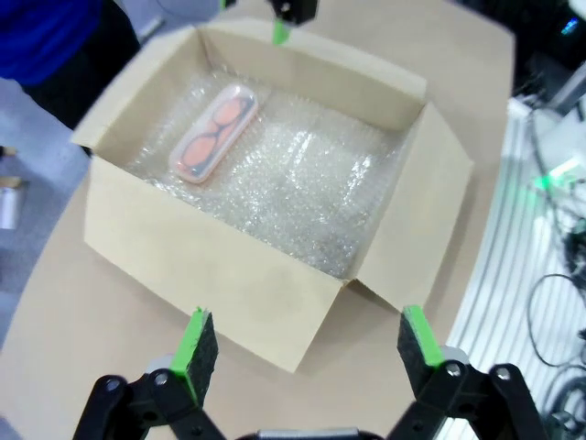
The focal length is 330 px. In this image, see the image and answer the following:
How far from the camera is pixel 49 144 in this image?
155.5 centimetres

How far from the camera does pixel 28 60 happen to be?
512 mm

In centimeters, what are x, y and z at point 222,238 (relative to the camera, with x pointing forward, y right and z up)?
(33.7, -7.3, -1.4)

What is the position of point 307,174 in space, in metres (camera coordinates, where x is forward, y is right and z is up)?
(0.448, 0.020, 0.069)

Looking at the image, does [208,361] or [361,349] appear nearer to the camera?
[208,361]

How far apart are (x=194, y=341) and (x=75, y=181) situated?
1775 mm

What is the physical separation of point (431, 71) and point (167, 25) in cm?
193.5

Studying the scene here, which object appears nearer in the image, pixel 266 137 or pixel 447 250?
pixel 447 250

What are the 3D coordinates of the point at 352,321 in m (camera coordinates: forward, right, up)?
(0.398, 0.075, -0.120)

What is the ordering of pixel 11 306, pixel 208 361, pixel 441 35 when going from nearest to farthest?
pixel 208 361, pixel 441 35, pixel 11 306

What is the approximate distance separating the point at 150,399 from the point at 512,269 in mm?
683

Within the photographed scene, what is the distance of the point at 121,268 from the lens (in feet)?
1.293

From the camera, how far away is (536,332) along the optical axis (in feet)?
1.702

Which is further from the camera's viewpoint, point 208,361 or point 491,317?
point 491,317

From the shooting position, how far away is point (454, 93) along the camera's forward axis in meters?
0.509

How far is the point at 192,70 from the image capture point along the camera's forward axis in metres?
0.475

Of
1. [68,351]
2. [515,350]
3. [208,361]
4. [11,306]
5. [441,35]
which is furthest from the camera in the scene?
[11,306]

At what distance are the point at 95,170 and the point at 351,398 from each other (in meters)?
0.431

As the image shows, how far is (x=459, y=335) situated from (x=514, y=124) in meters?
0.558

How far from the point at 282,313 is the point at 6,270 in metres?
1.849

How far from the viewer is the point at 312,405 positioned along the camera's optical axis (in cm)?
36.6

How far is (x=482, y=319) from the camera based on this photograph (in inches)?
21.01

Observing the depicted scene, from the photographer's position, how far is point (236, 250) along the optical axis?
0.336 meters
